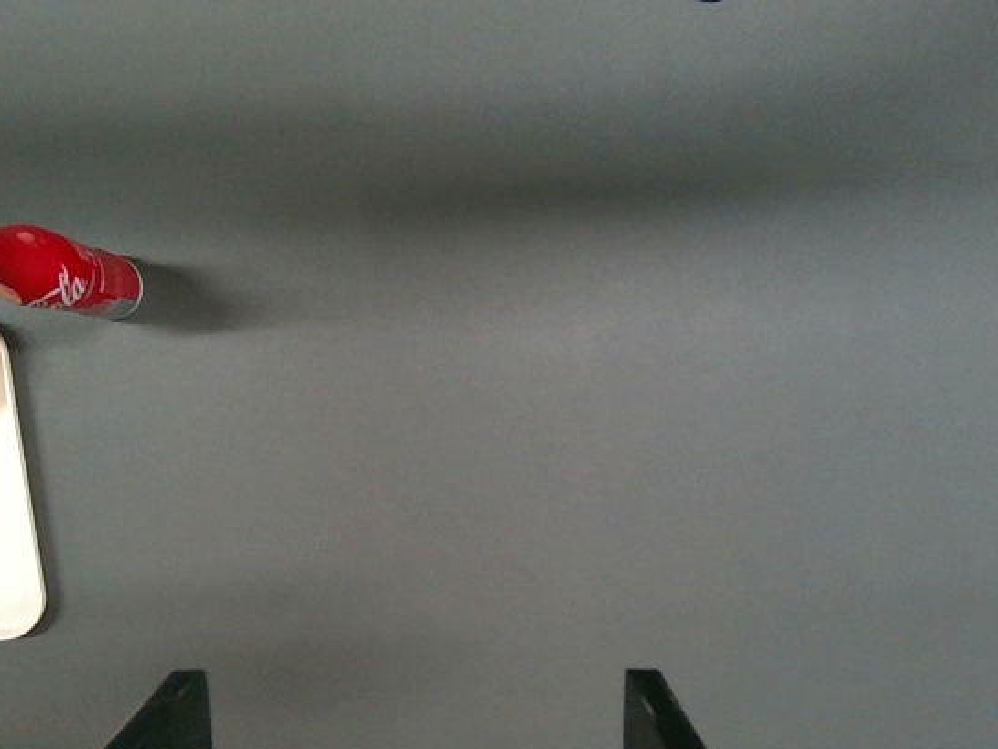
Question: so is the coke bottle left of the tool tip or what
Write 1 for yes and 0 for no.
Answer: 1

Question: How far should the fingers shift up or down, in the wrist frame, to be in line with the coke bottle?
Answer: up 0.126 metres

